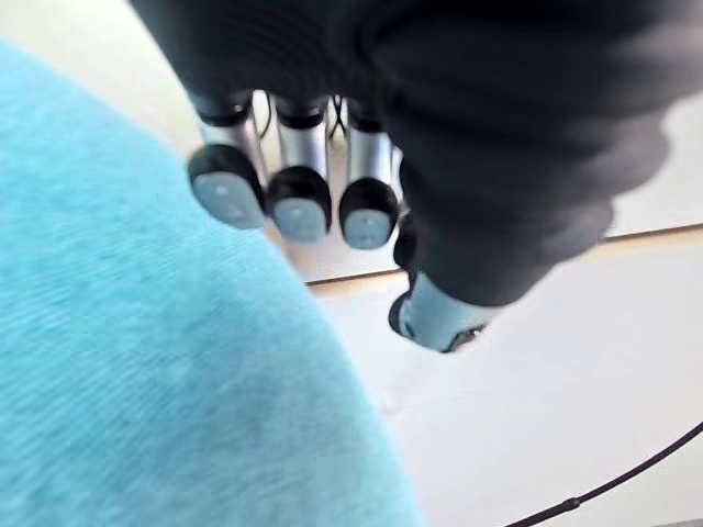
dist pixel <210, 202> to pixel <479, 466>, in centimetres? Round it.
103 cm
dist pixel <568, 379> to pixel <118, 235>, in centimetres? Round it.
94 cm
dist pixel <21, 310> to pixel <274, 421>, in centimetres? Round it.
7 cm
